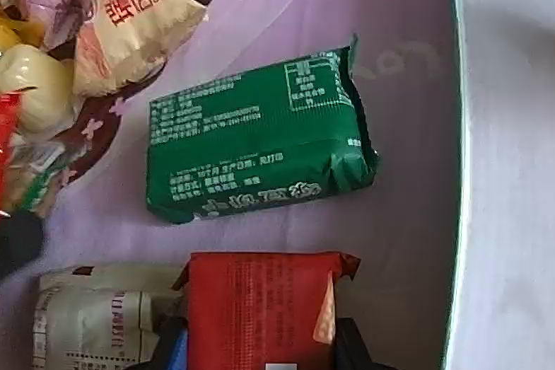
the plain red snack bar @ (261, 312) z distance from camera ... 11.1 cm
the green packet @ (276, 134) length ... 7.1 cm
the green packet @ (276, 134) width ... 4.5 cm
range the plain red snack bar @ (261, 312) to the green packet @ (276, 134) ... 5.3 cm
